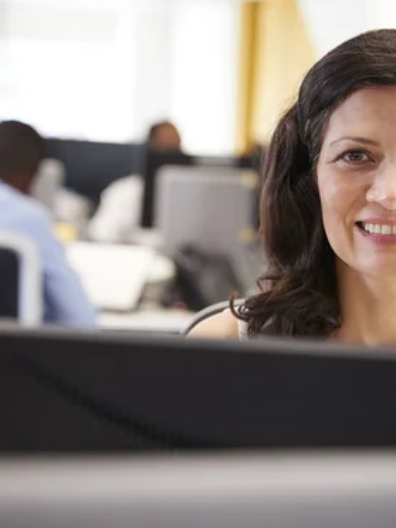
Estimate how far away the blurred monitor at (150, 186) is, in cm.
417.6
